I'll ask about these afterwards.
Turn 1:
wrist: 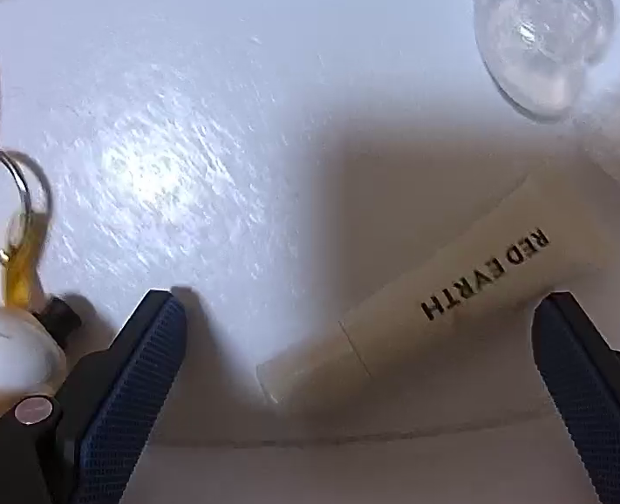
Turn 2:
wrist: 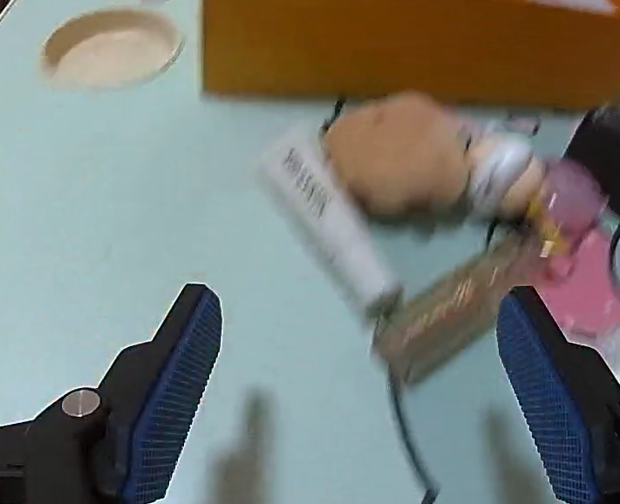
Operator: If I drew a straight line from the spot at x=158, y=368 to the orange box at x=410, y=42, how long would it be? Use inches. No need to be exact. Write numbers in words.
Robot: Seven inches.
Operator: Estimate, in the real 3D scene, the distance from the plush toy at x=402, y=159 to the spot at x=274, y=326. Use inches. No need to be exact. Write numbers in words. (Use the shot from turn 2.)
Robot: Three inches.
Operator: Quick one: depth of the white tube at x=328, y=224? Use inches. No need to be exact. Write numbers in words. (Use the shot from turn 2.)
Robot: Seven inches.
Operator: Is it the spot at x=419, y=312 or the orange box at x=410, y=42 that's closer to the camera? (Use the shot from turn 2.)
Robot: The spot at x=419, y=312.
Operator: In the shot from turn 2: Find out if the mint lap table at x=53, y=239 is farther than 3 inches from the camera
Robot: Yes.
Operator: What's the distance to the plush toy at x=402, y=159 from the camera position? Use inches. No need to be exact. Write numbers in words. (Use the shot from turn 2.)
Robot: Eight inches.
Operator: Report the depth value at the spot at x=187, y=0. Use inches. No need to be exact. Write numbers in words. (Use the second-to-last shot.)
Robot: Five inches.
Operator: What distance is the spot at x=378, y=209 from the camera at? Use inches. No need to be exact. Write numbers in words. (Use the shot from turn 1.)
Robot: Five inches.
